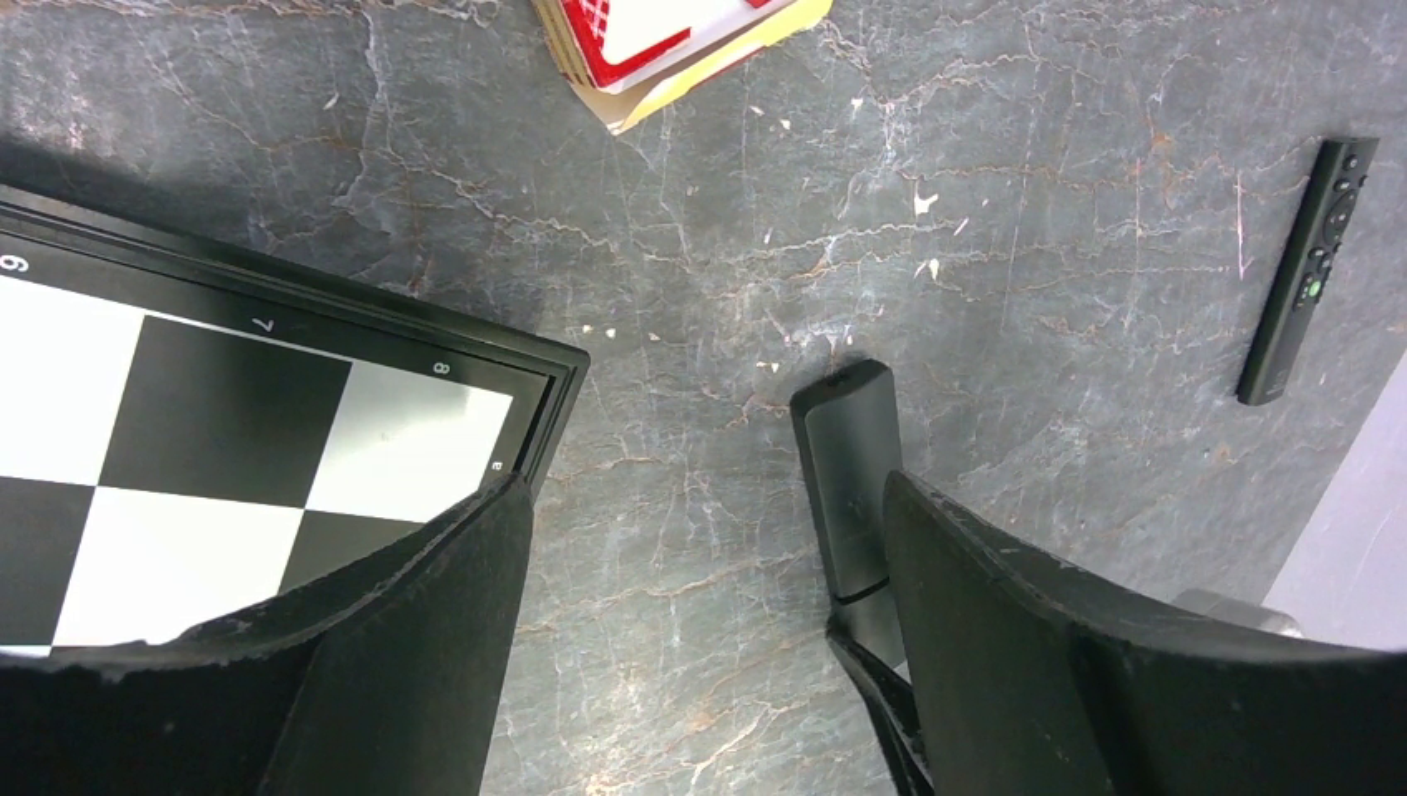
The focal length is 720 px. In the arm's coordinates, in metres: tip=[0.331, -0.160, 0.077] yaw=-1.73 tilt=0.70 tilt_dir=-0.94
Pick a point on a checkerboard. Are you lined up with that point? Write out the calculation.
Checkerboard: pixel (221, 456)
Where the gripper would land, going straight down: (584, 385)
Error right in the image ≈ -0.085 m
Error up in the image ≈ 0.011 m (measured parallel to the ground, though from here the point appears below the landing spot)
Image right, in the arm's axes = (cos(yaw), sin(yaw)) = (cos(-1.73), sin(-1.73)) = (-0.159, -0.987)
Image up, in the arm's axes = (-sin(yaw), cos(yaw)) = (0.987, -0.159)
Move = error right × image right + error up × image up = -0.085 × (-0.159, -0.987) + 0.011 × (0.987, -0.159) = (0.024, 0.082) m
Goal = tip + move = (0.331, -0.160) + (0.024, 0.082) = (0.355, -0.078) m
Distance to move = √(0.024² + 0.082²) = 0.085 m
Lined up (within 0.02 m)? 0.085 ≥ 0.02, so no
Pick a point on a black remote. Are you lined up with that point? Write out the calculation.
Black remote: pixel (1346, 153)
Where the gripper would land, going straight down: (584, 385)
Error right in the image ≈ 0.411 m
Error up in the image ≈ 0.047 m
Image right, in the arm's axes = (cos(yaw), sin(yaw)) = (cos(-1.73), sin(-1.73)) = (-0.159, -0.987)
Image up, in the arm's axes = (-sin(yaw), cos(yaw)) = (0.987, -0.159)
Move = error right × image right + error up × image up = 0.411 × (-0.159, -0.987) + 0.047 × (0.987, -0.159) = (-0.019, -0.413) m
Goal = tip + move = (0.331, -0.160) + (-0.019, -0.413) = (0.312, -0.573) m
Distance to move = √((-0.019)² + (-0.413)²) = 0.413 m
Lined up (within 0.02 m)? 0.413 ≥ 0.02, so no
